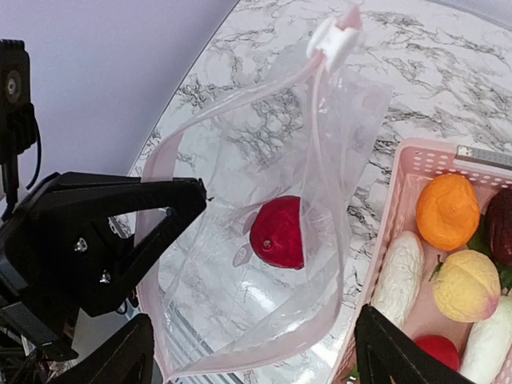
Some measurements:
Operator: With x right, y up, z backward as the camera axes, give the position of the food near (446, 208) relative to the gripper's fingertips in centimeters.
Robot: 20.5, 3.2, -14.4
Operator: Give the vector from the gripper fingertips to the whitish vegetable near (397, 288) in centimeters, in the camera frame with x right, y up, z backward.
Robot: 15.3, -5.1, -15.4
